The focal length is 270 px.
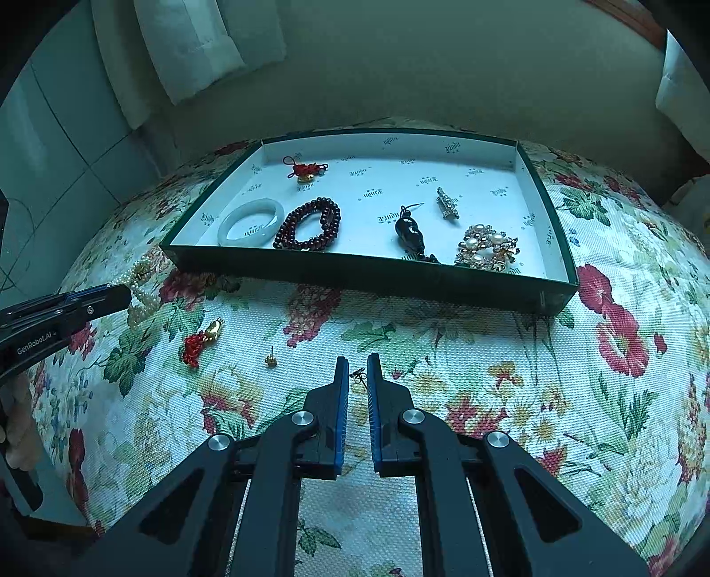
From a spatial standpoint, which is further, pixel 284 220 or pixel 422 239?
pixel 284 220

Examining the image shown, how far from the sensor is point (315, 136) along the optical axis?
0.30 meters

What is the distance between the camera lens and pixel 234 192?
289 mm

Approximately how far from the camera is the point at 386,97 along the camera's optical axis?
0.41m

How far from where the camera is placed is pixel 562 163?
0.30 metres

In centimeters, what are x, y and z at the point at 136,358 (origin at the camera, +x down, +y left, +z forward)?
(5.3, 19.4, 17.5)

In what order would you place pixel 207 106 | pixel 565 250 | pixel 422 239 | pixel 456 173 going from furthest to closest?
pixel 207 106 → pixel 456 173 → pixel 422 239 → pixel 565 250

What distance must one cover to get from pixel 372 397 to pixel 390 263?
8.0 centimetres

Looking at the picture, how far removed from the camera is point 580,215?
20.4 centimetres

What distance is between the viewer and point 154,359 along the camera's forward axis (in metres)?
0.17

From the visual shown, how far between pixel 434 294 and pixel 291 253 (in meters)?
0.09

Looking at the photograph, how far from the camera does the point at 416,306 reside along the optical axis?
0.17 meters

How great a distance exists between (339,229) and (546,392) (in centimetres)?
19.4

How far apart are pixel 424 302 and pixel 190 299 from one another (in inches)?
7.51

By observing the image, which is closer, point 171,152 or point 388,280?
point 388,280

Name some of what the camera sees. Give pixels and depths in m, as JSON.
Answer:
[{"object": "small earring", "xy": [357, 376], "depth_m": 0.149}]

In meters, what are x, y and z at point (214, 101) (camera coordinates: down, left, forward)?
(-0.457, 0.335, 0.446)

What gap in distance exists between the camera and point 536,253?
7.07 inches
